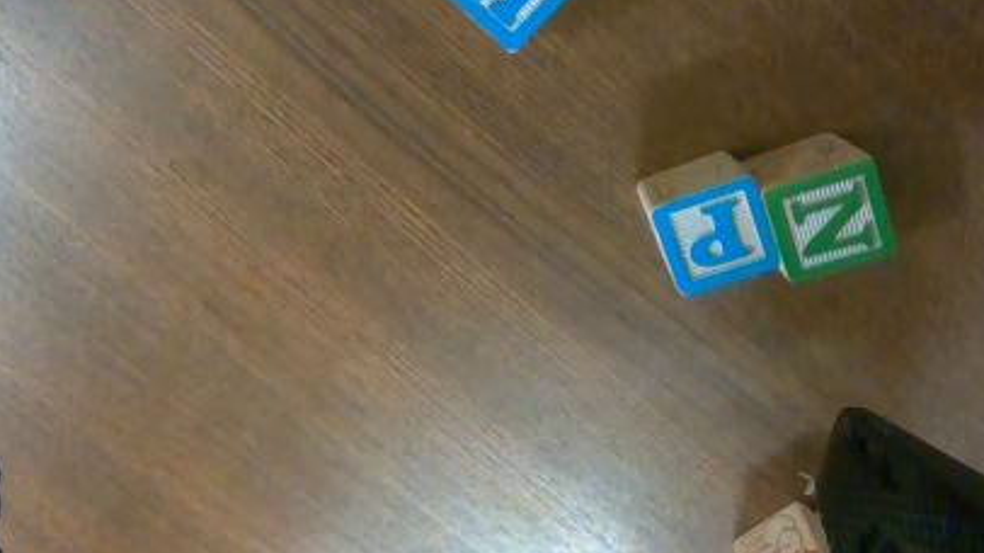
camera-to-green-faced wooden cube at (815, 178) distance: 9 in
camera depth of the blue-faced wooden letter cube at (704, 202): 9 in
